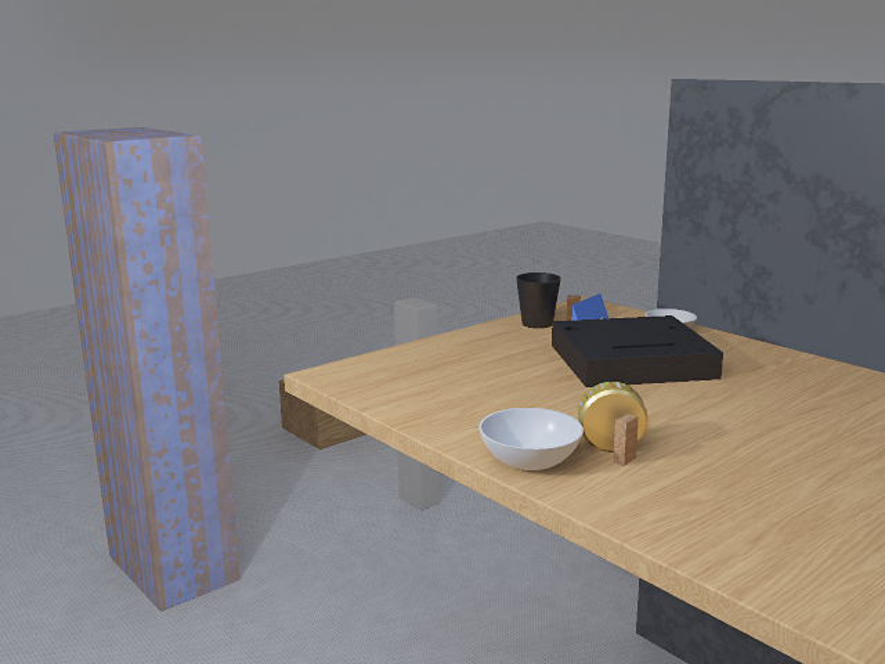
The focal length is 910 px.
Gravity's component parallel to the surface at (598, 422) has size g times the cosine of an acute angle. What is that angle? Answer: 0°
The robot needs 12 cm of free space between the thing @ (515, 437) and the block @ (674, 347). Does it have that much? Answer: Yes
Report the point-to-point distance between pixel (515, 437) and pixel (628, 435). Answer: 15 cm
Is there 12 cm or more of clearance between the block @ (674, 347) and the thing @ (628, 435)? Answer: Yes
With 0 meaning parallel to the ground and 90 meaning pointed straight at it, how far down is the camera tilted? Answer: 17°
